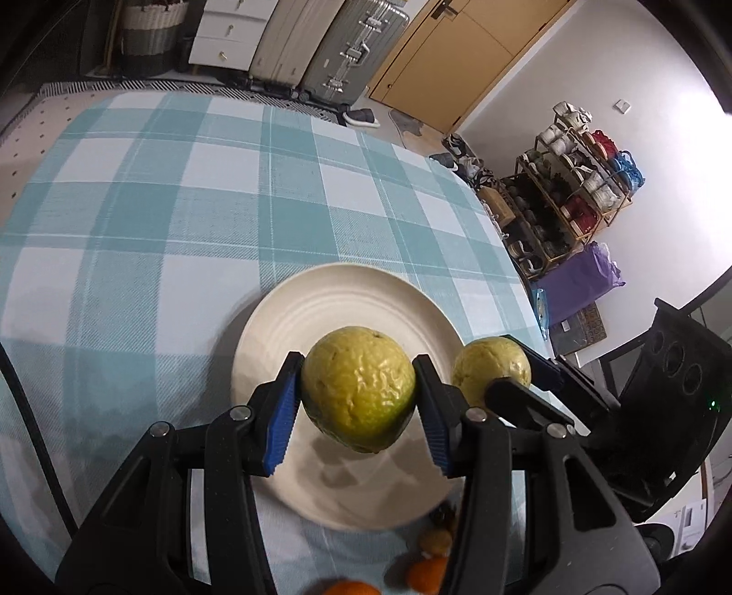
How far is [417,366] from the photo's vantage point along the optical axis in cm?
11.0

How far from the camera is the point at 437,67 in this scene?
2.060 m

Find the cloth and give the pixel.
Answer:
(374, 557)

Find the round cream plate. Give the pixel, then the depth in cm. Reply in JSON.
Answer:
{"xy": [348, 293], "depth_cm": 25.0}

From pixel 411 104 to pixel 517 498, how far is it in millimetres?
3103

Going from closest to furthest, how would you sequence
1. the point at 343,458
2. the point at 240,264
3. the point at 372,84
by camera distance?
the point at 343,458 < the point at 240,264 < the point at 372,84

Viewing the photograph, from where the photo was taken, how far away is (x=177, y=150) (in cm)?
24.1

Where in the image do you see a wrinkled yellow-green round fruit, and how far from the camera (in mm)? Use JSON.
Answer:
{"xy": [359, 387], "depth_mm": 96}

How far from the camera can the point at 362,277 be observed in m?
0.252

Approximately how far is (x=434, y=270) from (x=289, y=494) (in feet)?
0.983

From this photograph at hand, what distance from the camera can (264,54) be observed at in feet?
3.788

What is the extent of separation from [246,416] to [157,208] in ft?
0.751

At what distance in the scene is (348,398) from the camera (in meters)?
0.094

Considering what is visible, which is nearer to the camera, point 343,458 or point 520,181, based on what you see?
point 343,458

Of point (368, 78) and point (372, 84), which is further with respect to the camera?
point (372, 84)

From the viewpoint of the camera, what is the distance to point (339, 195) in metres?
0.332

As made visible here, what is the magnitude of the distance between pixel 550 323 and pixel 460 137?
2164 millimetres

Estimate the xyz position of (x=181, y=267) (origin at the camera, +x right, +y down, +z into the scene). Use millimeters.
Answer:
(-143, -16, 194)

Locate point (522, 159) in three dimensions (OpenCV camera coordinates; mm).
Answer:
(1157, -910, 1612)

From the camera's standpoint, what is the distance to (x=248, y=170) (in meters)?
0.279
